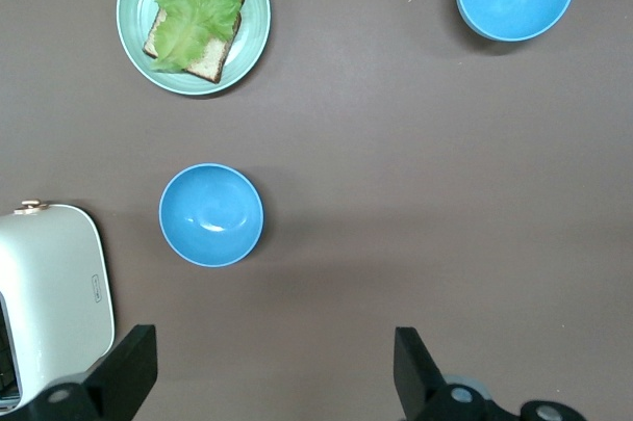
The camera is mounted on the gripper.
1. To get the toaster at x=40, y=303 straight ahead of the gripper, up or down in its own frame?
down
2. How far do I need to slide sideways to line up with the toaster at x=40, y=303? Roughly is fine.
0.28 meters to the left
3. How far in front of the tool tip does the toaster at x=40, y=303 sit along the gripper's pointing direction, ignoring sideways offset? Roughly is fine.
0.26 meters
